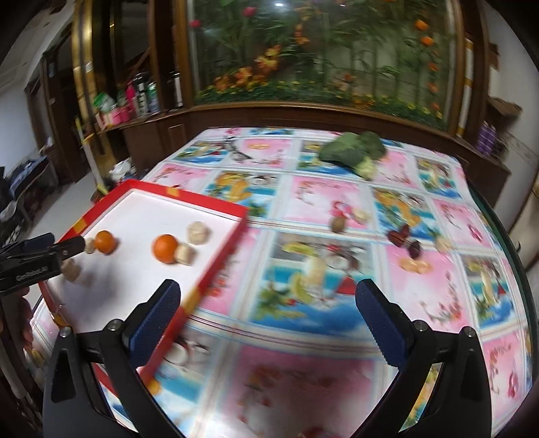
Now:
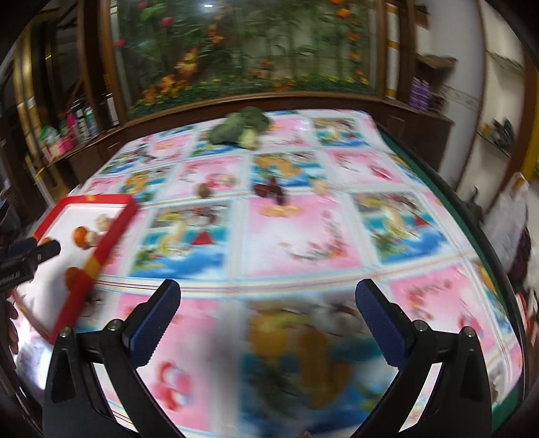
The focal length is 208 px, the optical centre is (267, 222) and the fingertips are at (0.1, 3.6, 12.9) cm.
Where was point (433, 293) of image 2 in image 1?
[501, 353]
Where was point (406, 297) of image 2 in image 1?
[489, 356]
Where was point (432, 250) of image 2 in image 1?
[505, 317]
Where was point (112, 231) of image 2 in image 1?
[221, 254]
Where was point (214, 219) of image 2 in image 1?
[357, 264]
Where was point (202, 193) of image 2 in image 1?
[336, 226]
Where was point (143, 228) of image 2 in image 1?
[260, 255]
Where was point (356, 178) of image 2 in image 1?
[460, 237]
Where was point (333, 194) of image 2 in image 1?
[449, 253]
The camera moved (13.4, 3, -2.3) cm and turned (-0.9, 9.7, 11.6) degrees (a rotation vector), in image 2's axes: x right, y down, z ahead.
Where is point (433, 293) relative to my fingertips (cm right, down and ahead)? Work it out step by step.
In image 1: (501, 353)
Lens distortion: too large to triangulate
Depth by eye ≈ 15.0 cm
Right of the camera ≈ 16.7 cm
Down from the camera ≈ 7.2 cm
From the fingertips = (right, down, depth) − fingertips = (16.7, 7.2, 15.0) − (0.1, 3.6, 12.9) = (16.6, 3.6, 2.1) cm
Between the fingers? no
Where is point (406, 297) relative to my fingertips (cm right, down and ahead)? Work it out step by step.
In image 1: (489, 356)
Lens distortion: too large to triangulate
Depth by eye ≈ 15.5 cm
Right of the camera ≈ 13.2 cm
Down from the camera ≈ 7.1 cm
From the fingertips = (right, down, depth) − fingertips = (13.2, 7.1, 15.5) − (0.1, 3.6, 12.9) = (13.1, 3.5, 2.6) cm
Between the fingers? no
